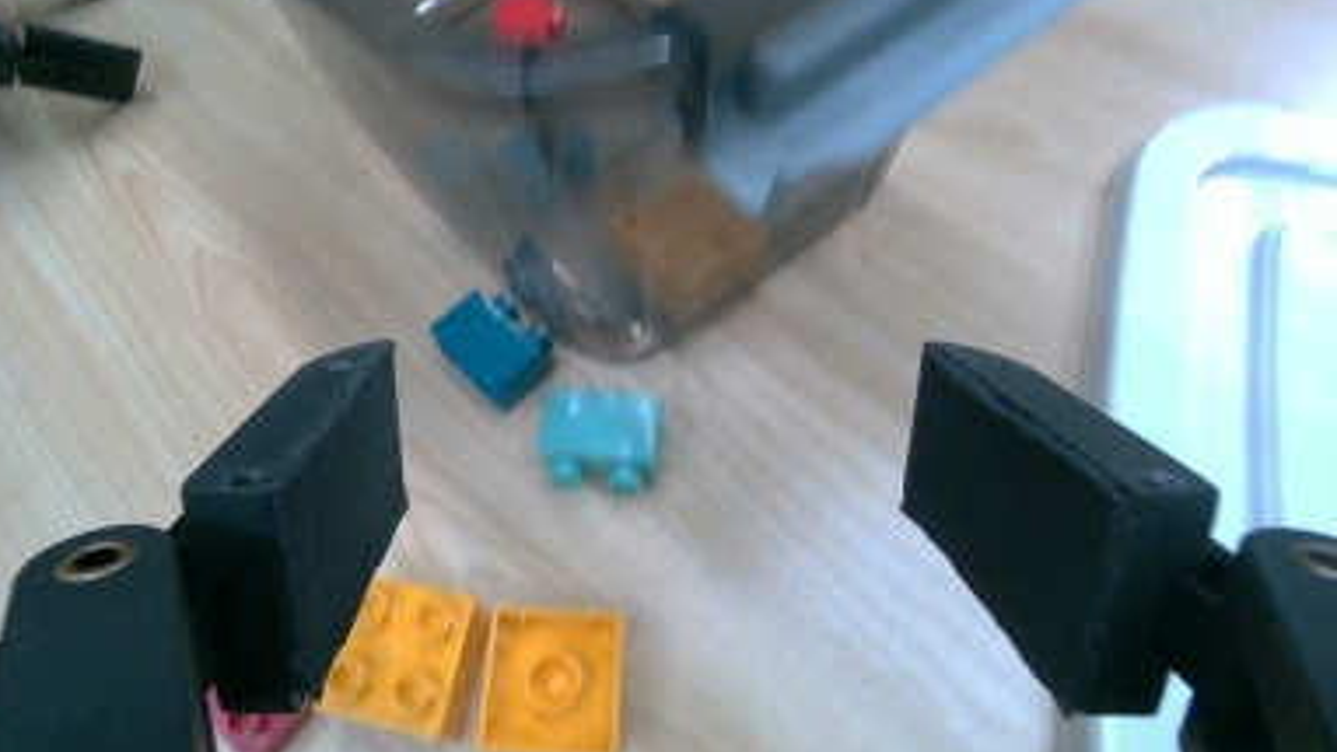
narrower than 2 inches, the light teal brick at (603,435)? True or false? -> true
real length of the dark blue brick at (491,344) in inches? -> around 1.3 inches
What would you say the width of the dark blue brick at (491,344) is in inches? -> around 0.9 inches
